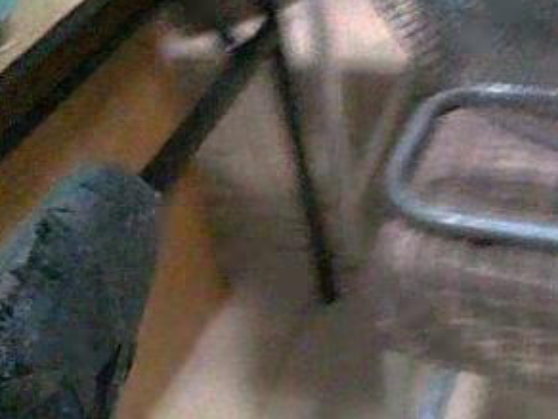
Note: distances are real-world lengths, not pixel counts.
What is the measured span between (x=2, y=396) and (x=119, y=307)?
23 mm

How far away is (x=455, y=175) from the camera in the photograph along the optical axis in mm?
668

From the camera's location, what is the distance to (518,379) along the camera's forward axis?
0.624 metres

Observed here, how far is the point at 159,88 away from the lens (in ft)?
2.907

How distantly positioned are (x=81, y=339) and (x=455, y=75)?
2.194 feet

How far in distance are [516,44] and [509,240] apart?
15.7 cm

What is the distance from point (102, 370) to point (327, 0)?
85.9cm

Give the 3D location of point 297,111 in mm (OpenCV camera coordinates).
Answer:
(23, -117, 922)

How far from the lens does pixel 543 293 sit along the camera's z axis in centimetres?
57.1

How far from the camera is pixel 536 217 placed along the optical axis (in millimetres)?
610

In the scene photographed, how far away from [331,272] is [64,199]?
3.283 ft

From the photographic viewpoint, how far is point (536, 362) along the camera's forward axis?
23.80 inches

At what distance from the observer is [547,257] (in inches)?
22.91

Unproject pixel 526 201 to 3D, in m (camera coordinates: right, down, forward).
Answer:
(0.203, -0.006, 0.626)

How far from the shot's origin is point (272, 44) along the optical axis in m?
0.851

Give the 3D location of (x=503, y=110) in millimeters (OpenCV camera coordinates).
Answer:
(214, -94, 721)

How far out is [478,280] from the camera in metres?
0.591

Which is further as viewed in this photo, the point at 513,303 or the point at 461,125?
the point at 461,125
